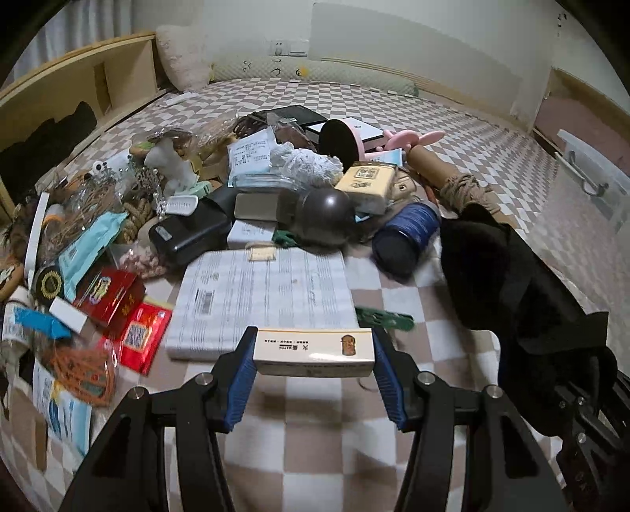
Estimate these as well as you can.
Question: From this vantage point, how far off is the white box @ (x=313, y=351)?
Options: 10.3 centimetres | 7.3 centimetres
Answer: 10.3 centimetres

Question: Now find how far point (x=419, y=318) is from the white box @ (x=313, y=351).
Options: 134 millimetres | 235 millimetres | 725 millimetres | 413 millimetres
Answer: 134 millimetres

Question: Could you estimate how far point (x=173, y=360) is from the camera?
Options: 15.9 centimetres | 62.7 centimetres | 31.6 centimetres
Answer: 15.9 centimetres

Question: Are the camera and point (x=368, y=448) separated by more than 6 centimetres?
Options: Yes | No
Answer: Yes

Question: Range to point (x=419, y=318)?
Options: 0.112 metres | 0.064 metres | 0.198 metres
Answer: 0.198 metres

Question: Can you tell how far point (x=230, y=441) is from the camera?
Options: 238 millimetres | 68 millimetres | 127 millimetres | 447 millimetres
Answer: 127 millimetres

